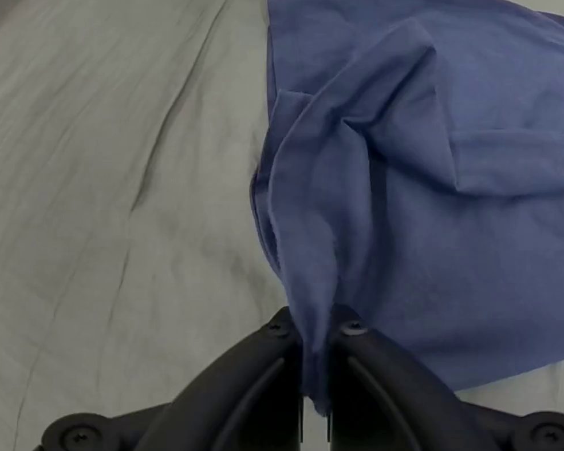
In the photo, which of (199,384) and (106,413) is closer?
(199,384)

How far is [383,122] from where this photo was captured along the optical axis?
16.9 centimetres

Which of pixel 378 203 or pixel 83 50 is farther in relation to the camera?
pixel 83 50

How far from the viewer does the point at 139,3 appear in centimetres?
25.0

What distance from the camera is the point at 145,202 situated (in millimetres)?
171

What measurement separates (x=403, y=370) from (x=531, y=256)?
0.139 meters

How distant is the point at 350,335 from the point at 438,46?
22.9cm

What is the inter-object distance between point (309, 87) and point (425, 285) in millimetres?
133

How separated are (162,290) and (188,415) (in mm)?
102

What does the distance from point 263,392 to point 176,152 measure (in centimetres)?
14.7

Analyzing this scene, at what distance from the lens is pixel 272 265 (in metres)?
0.154

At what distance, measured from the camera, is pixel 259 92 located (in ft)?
0.630

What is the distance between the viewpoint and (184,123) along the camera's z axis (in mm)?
188

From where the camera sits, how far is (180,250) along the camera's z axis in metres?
0.161

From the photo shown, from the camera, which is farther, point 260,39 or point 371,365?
point 260,39

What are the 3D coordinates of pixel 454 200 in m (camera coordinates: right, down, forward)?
(0.095, -0.012, 0.163)

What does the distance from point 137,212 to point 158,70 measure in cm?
11.0

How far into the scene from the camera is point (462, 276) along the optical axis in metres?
0.150

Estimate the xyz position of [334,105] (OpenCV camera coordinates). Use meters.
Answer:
(0.028, -0.065, 0.165)

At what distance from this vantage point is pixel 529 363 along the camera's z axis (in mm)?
134

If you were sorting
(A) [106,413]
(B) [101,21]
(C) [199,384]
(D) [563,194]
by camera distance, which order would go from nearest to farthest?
(C) [199,384] < (A) [106,413] < (D) [563,194] < (B) [101,21]

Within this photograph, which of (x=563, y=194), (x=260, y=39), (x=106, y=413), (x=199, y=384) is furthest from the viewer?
(x=260, y=39)

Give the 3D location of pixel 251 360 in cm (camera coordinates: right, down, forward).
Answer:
(-0.8, 3.5, 8.1)
